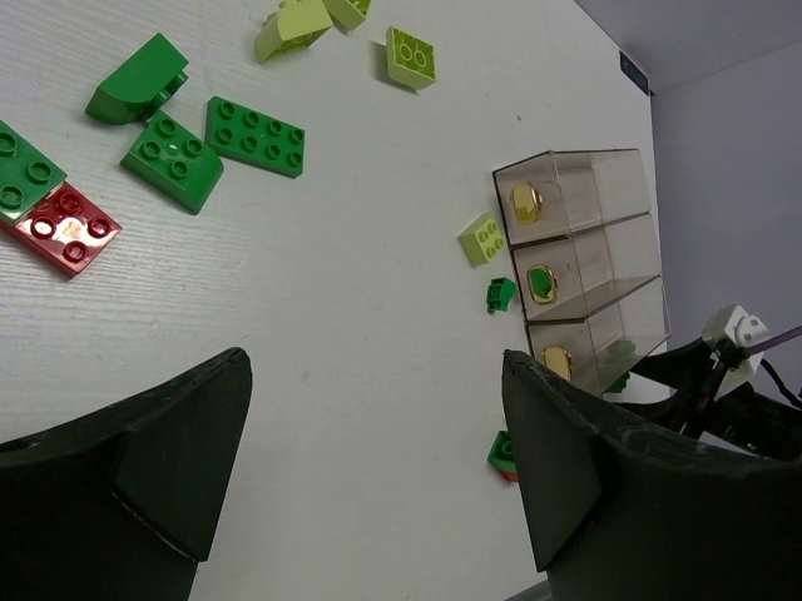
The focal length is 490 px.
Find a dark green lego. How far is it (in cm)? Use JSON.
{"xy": [152, 75], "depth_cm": 24.7}
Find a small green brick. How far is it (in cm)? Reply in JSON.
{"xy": [410, 56], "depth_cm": 39.2}
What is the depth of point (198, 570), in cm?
26.6
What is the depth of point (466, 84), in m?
0.474
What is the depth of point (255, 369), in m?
0.304
